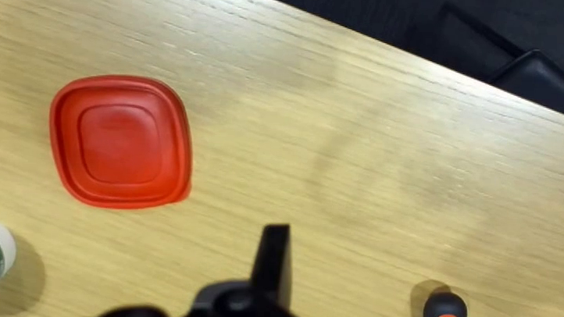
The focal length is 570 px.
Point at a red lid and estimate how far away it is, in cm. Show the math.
Position in the image: (118, 115)
Edges: (51, 146), (189, 137)
Apparent span = √((189 − 51)² + (146 − 137)²) = 138 px
Real span ≈ 11.6 cm
Depth = focal length × real span / apparent span = 570 × 11.6 / 138 = 47.9 cm
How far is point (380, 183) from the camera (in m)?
0.493
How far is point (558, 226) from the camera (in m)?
0.502
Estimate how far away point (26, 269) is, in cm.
52.6
